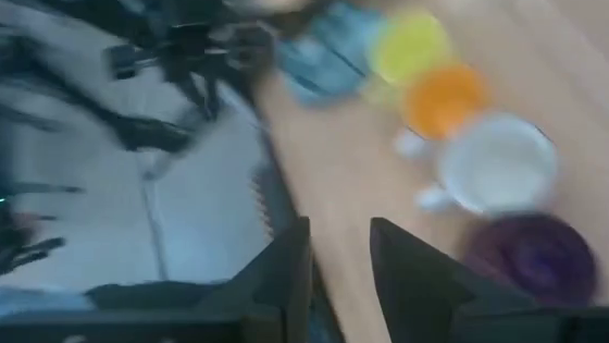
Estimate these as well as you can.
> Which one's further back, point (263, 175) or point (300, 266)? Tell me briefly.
Looking at point (263, 175) and point (300, 266), the one further back is point (263, 175).
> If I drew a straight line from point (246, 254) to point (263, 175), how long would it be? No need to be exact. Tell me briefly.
Straight-line distance, point (246, 254) to point (263, 175): 115 cm.
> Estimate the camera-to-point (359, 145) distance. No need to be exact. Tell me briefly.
In this image, the depth of point (359, 145) is roughly 57 cm.
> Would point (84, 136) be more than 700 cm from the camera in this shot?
No
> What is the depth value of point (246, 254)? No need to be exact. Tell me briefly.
Relative to the camera, point (246, 254) sits at a depth of 174 cm.
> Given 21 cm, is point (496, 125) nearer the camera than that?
No
